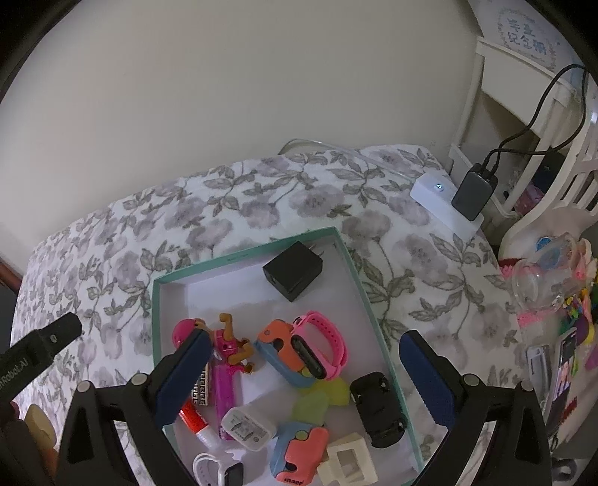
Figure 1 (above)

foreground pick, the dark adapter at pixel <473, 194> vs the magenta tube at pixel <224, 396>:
The magenta tube.
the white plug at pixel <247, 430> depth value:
149 millimetres.
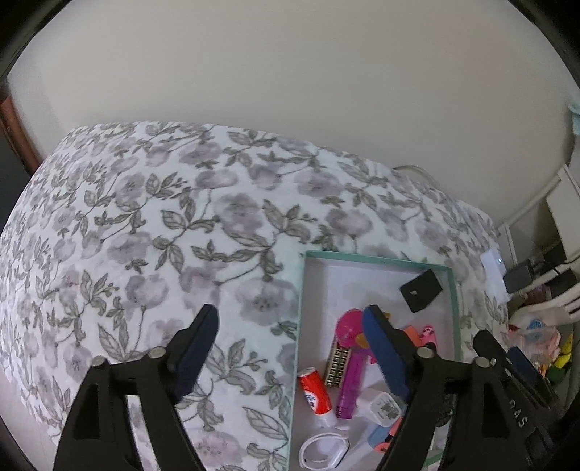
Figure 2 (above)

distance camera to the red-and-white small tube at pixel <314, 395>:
189 millimetres.
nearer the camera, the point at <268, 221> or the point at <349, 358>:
The point at <349, 358>.
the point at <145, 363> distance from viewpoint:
60 millimetres.
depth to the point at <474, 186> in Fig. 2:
373 millimetres.
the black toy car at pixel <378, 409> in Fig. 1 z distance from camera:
165 millimetres.
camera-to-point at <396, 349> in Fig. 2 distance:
74 millimetres.
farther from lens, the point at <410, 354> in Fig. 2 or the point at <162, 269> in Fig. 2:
The point at <162, 269> in Fig. 2.
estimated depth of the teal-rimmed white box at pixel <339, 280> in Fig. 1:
256 millimetres.
